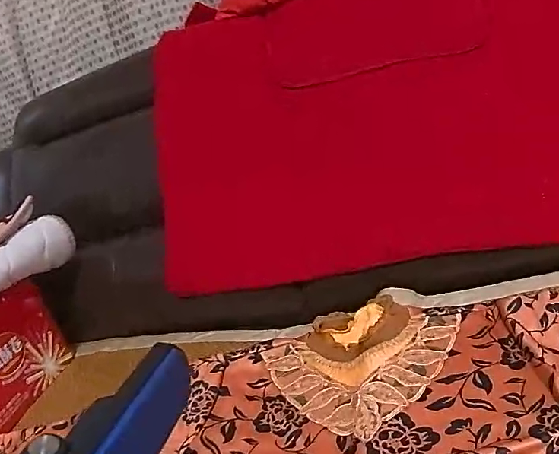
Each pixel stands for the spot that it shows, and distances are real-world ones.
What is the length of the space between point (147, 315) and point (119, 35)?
0.759 metres

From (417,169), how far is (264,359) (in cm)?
43.3

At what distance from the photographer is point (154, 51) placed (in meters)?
1.040

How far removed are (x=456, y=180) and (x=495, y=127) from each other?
126 mm

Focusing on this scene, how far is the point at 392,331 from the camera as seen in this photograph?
57.3 cm

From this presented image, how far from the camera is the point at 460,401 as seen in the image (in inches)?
17.58

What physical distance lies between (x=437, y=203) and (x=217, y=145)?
447mm

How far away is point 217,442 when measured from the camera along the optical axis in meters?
0.515

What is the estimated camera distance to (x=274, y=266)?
2.837 ft

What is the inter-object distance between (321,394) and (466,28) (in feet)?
2.362

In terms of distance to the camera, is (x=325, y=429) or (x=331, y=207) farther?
(x=331, y=207)

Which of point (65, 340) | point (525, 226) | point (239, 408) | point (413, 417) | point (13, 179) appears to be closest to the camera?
point (413, 417)

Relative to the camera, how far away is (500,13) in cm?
78.5

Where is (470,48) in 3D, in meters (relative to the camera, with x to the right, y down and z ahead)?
(0.358, -0.346, 0.795)

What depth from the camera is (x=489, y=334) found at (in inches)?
20.40

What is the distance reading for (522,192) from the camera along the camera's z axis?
0.740 meters

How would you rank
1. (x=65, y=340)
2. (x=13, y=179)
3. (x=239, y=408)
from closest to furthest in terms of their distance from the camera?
1. (x=239, y=408)
2. (x=65, y=340)
3. (x=13, y=179)

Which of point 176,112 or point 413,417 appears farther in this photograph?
point 176,112

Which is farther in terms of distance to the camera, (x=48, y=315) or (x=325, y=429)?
(x=48, y=315)

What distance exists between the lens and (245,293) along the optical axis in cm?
87.4

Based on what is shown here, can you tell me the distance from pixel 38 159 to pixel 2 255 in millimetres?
496

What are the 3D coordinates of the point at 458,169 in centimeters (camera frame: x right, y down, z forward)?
(31.7, -10.3, 78.1)

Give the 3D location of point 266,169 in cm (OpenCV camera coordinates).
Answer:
(-2.6, -11.0, 89.5)
